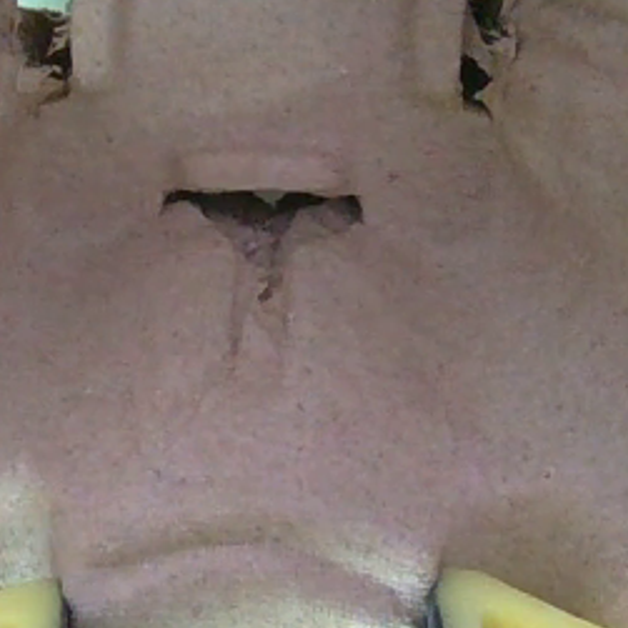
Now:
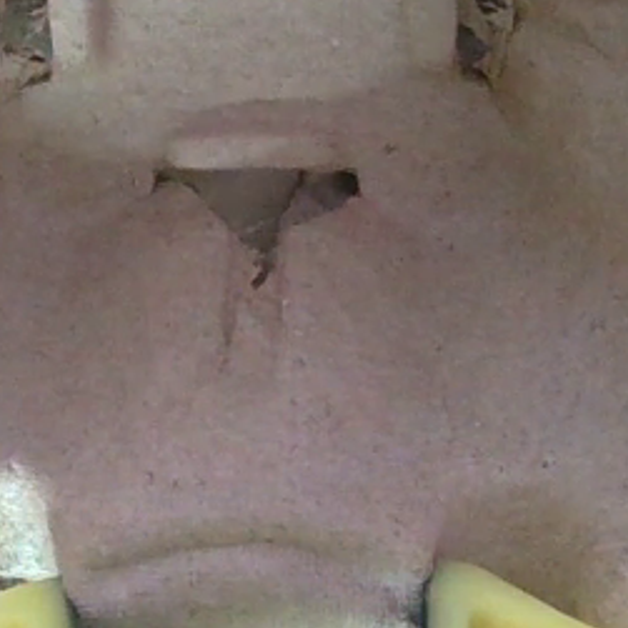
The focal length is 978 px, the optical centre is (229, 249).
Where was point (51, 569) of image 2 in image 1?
moved
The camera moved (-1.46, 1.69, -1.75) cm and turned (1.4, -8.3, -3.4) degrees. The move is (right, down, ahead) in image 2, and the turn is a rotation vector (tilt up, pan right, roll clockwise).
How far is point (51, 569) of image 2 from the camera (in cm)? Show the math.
Match in image 1: it moved, so can't triangulate
Depth ≈ 8.8 cm
